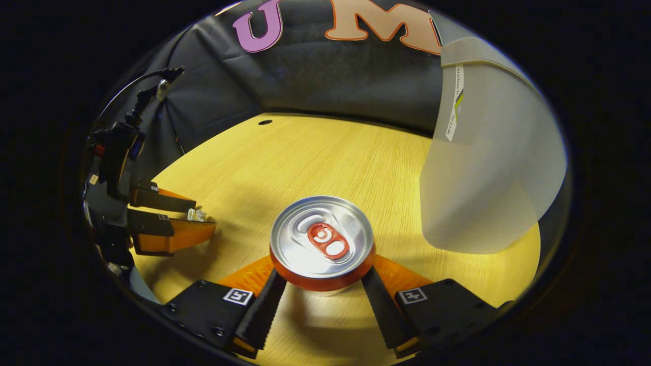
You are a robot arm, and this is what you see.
foreground pick, the red pop can near [322, 243] vs the spot at [457, 140]: the red pop can near [322, 243]
depth of the spot at [271, 132]: 43.6 centimetres
the spot at [433, 143] compared to the spot at [256, 302], nearer: the spot at [256, 302]
camera range to the spot at [404, 82]: 31.6 centimetres
shallower of the spot at [370, 234] and the spot at [226, 171]: the spot at [370, 234]
